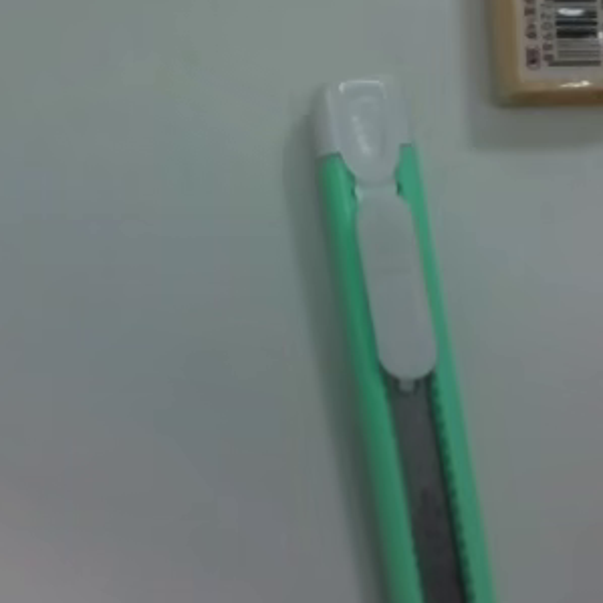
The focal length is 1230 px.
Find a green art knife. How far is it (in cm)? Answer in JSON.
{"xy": [370, 178], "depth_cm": 19.4}
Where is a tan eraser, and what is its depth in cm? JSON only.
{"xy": [567, 1], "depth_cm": 20.0}
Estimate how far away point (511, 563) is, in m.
0.193
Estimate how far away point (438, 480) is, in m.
0.188
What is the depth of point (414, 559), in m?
0.185
